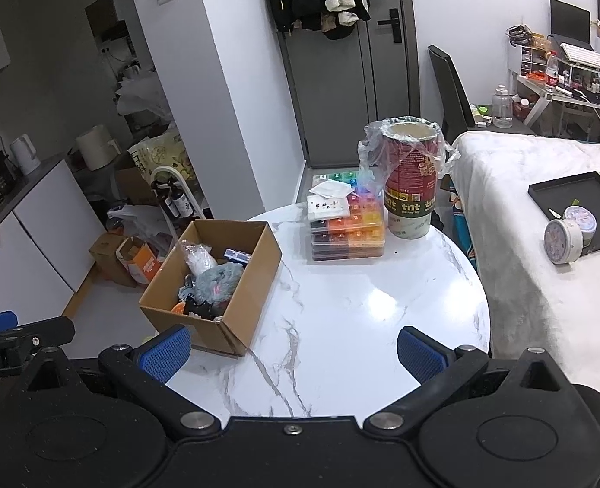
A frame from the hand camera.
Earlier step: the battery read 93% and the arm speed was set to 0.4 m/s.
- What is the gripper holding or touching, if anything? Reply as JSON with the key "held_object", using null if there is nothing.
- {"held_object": null}
- Tell me the distance from the viewpoint to the spot at (x=77, y=20). No need to be exact.
- That's 1.4 meters.
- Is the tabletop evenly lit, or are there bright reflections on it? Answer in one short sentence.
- There are bright reflections on the glossy tabletop.
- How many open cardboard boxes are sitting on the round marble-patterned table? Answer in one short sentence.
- There is one open cardboard box on the round table.
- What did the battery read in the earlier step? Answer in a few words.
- 93%
